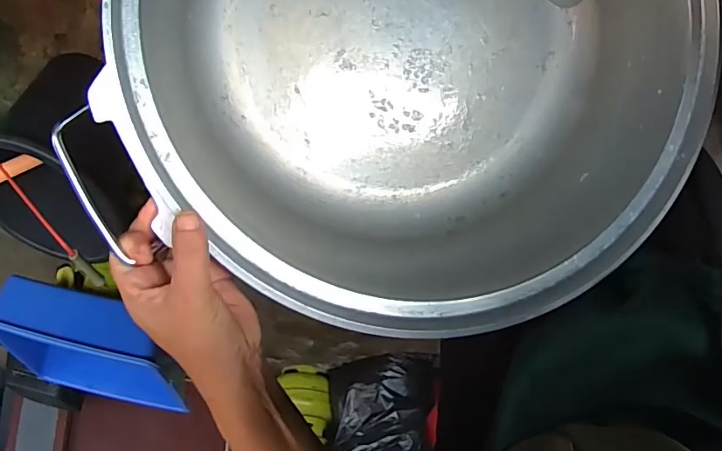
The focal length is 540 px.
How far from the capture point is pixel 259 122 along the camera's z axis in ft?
1.611

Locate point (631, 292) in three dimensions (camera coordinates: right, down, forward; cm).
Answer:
(20.1, 5.6, 36.8)

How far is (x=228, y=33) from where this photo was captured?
0.463 metres

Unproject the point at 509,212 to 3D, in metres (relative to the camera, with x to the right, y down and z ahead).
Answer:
(0.146, -0.012, 0.518)

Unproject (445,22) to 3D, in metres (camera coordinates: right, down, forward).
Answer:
(0.080, -0.202, 0.504)

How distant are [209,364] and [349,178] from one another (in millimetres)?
255

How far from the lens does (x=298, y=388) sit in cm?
190.0

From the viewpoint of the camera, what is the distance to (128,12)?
302 millimetres

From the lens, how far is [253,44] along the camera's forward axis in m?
0.474

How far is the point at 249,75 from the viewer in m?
0.478

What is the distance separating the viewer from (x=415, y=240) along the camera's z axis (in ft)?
1.632

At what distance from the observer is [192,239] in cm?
30.8

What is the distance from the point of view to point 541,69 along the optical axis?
53.0 cm
